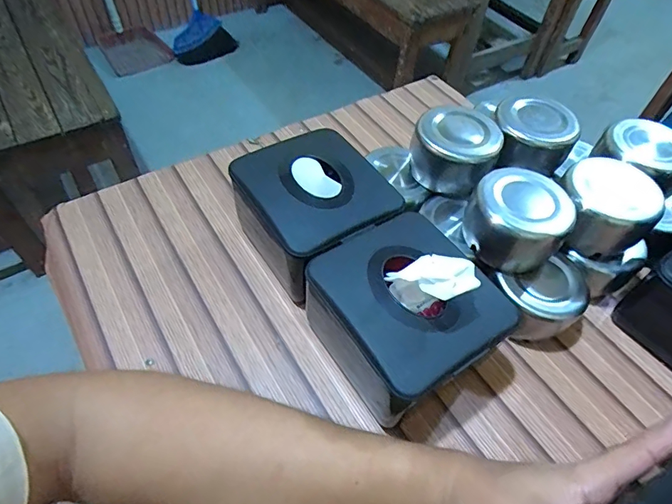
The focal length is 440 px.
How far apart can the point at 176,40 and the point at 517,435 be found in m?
2.121

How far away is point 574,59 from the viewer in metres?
2.098

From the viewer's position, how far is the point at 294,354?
37.7 cm

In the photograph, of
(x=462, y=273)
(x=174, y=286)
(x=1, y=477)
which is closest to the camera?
(x=1, y=477)

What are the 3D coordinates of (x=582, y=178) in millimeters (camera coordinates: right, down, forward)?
(243, -73, 432)

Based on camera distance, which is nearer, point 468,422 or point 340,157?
point 468,422

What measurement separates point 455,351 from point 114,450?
21.7 cm

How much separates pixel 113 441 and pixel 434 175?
1.106 feet

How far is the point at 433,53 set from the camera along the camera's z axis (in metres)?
1.553

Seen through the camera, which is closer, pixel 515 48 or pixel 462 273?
pixel 462 273

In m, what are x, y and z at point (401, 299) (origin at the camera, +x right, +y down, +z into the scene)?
(0.047, 0.034, 0.317)

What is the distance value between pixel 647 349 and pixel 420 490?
27.6 centimetres

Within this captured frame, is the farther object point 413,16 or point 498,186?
point 413,16

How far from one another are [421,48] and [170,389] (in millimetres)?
1484

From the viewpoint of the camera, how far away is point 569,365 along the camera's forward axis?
0.388 m

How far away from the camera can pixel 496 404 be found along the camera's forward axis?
36.2 centimetres

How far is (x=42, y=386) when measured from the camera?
0.273 m

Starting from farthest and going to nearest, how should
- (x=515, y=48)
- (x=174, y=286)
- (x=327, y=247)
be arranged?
(x=515, y=48) > (x=174, y=286) > (x=327, y=247)

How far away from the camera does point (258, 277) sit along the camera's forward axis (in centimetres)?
41.2

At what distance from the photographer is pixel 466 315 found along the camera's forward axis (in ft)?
1.001

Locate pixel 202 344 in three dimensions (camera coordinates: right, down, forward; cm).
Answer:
(-11.6, 8.0, 38.0)

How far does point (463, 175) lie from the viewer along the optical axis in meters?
0.418

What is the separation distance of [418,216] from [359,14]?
1565 millimetres
